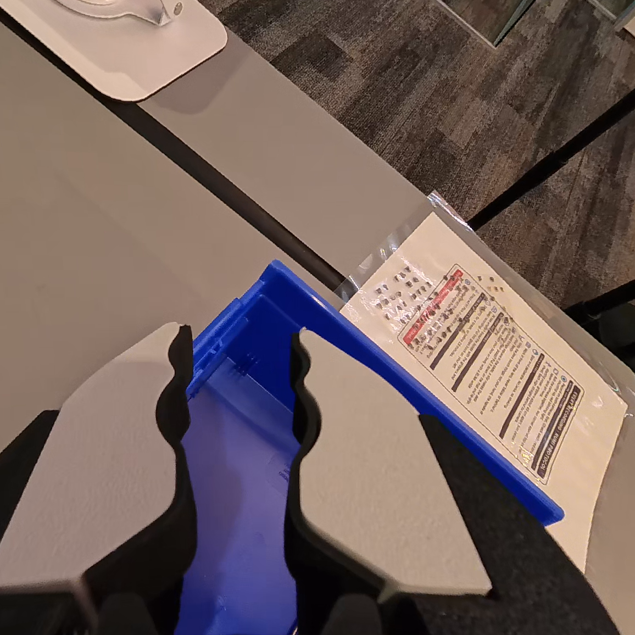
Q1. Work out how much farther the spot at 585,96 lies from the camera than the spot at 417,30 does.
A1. ~47 centimetres

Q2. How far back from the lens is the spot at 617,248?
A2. ~216 centimetres

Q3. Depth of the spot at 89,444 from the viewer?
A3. ~7 centimetres

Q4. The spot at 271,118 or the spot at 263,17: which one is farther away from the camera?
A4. the spot at 263,17

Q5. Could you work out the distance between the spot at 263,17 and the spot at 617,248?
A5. ~171 centimetres

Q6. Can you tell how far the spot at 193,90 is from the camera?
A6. ~41 centimetres

